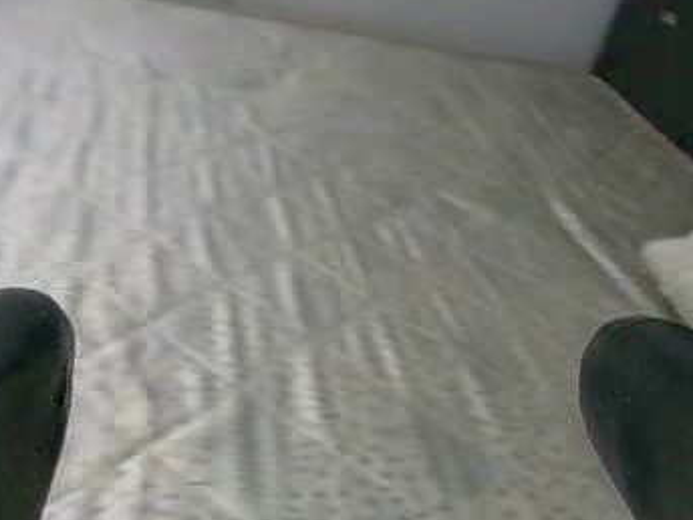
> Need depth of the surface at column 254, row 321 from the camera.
0.689 meters
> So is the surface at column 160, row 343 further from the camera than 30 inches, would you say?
No
